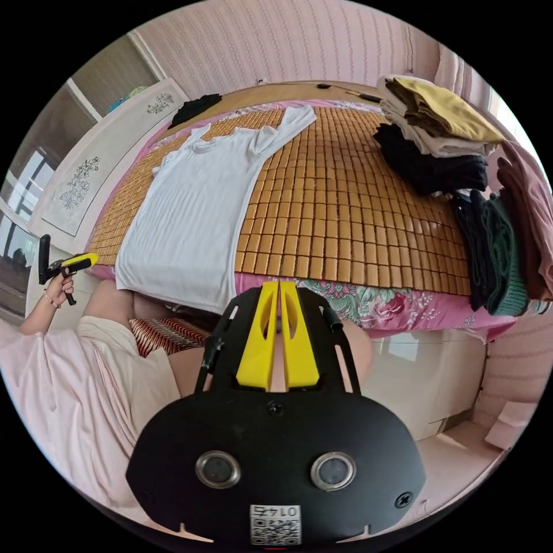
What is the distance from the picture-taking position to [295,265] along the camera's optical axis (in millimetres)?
242

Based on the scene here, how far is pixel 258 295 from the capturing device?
101 millimetres

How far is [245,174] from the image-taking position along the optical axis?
31.8cm

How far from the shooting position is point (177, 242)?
30.2 cm

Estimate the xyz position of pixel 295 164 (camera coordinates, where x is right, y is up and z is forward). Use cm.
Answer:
(4.0, 26.0, 30.0)

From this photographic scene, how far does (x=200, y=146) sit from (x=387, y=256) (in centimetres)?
63.1

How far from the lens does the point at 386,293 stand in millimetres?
208

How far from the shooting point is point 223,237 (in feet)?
0.91

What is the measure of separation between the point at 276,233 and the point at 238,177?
0.19 meters

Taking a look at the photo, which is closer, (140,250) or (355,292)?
(355,292)

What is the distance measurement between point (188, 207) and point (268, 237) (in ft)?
0.77

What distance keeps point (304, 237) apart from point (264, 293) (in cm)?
17.4

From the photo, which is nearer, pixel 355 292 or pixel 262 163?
pixel 355 292

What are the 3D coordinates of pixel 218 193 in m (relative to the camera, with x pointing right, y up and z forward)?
(-0.133, 0.199, 0.318)

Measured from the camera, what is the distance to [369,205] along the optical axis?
0.24 m

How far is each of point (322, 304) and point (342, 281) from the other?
14.6 centimetres

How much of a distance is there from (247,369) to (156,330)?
34.5cm

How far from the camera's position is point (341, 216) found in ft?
0.81

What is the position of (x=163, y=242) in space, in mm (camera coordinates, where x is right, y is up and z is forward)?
(-266, 92, 313)

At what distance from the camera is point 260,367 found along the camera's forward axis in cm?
6.2

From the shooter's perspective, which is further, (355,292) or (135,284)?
(135,284)
